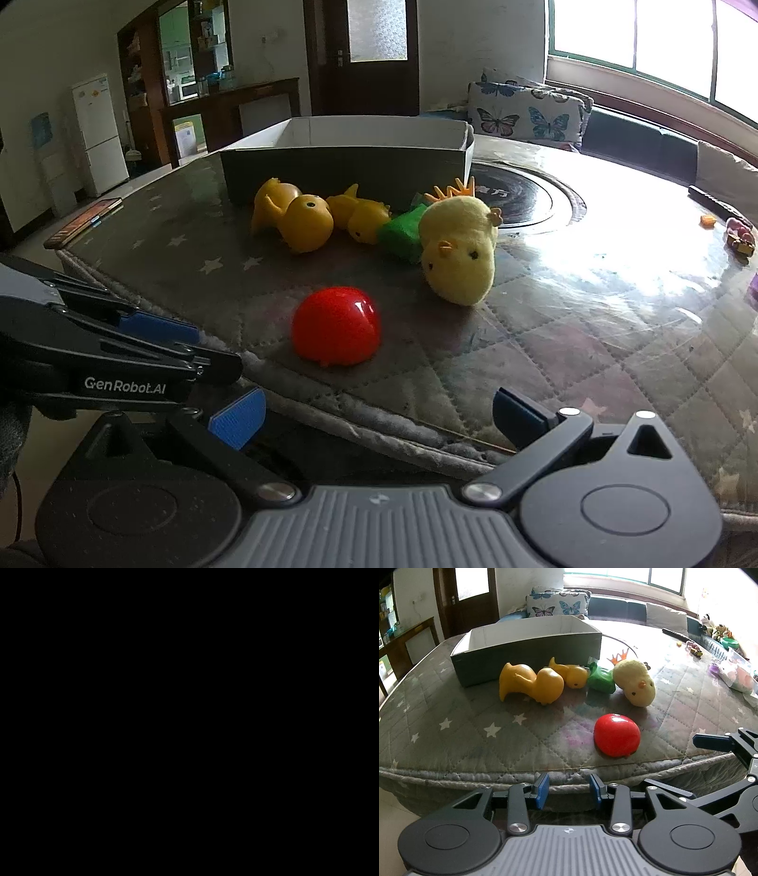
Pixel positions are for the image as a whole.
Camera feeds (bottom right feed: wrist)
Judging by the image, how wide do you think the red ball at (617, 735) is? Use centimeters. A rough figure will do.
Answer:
approximately 5 centimeters
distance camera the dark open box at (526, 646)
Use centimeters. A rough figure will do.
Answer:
approximately 27 centimeters
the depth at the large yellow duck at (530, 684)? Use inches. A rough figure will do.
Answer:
approximately 9 inches
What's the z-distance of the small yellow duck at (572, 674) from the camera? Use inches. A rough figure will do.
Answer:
approximately 10 inches
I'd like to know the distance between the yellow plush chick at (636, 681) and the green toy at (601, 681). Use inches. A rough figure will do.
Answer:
approximately 2 inches
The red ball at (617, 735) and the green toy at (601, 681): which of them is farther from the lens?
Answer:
the green toy
